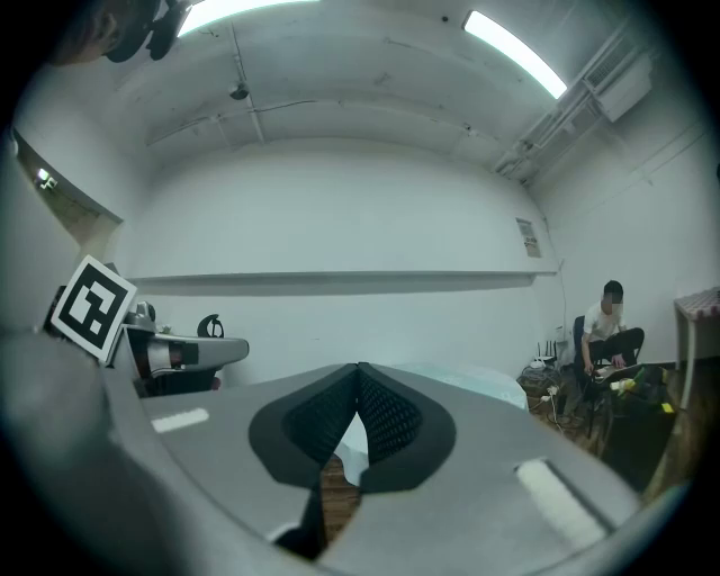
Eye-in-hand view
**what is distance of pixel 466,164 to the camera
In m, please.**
1.7 m

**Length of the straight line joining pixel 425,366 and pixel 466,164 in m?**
2.4 m

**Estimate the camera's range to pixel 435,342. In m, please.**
1.4 m

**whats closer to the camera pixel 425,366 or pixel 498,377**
pixel 498,377

